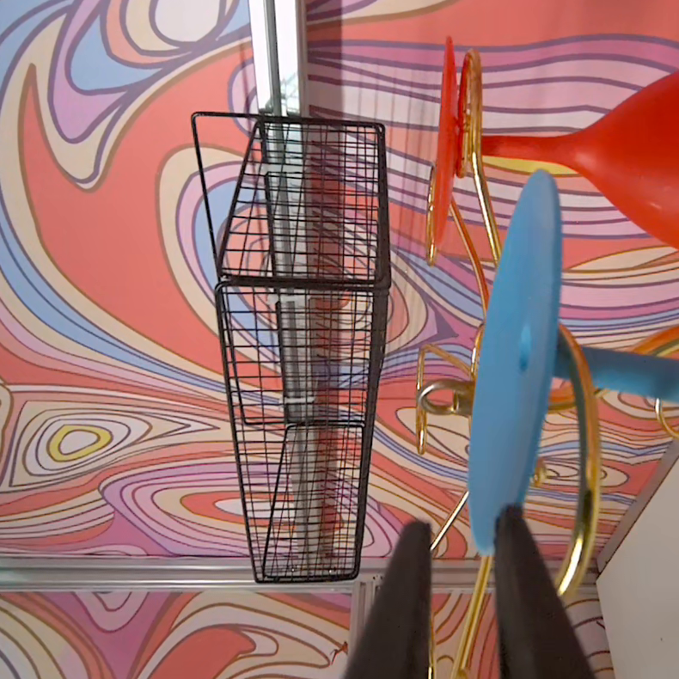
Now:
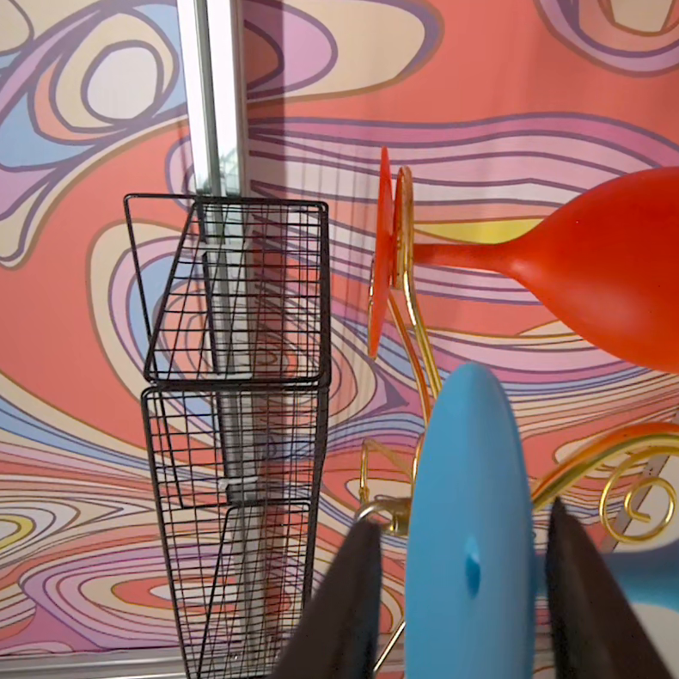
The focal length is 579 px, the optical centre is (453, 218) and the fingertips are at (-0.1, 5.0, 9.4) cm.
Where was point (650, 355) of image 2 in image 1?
out of view
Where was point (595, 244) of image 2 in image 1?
[663, 132]
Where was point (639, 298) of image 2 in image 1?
out of view
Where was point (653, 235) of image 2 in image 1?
out of view
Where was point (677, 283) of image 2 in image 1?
out of view
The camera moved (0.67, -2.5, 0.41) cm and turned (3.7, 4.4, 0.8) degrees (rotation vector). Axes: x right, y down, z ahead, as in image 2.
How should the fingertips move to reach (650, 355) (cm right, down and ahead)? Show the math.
Same point in image 1: out of view, so can't triangulate
Estimated depth ≈ 22.1 cm
Right of the camera ≈ 7.6 cm
Down from the camera ≈ 4.9 cm
Offset = (right, down, depth) − fingertips = (7.6, 4.9, 22.1) − (-0.1, 5.0, 9.4) = (7.7, -0.1, 12.7) cm
Between the fingers? no
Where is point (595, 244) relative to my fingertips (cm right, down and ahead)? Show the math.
Same point in image 1: (663, 132)
Lens distortion: small, but non-square pixels can throw off triangulation
Estimated depth ≈ 21.5 cm
Right of the camera = (x − centre x) × depth / focal length = (595 − 453) × 21.5 / 579 = 5.3 cm
Down from the camera = (y − centre y) × depth / focal length = (244 − 218) × 21.5 / 579 = 1.0 cm
Offset = (right, down, depth) − fingertips = (5.3, 1.0, 21.5) − (-0.1, 5.0, 9.4) = (5.4, -4.0, 12.1) cm
Between the fingers? no
